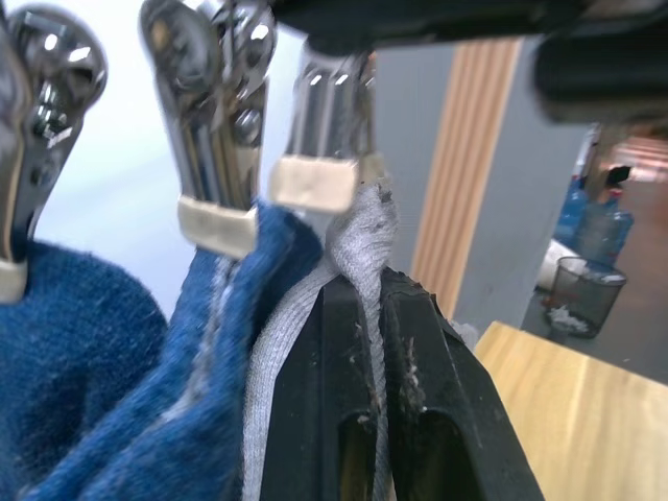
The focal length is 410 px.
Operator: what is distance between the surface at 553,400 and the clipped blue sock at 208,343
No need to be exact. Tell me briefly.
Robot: Around 36 centimetres, point to point.
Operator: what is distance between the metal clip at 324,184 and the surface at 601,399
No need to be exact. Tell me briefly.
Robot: Around 37 centimetres, point to point.
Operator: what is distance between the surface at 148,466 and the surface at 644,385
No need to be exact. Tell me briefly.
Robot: Around 43 centimetres, point to point.
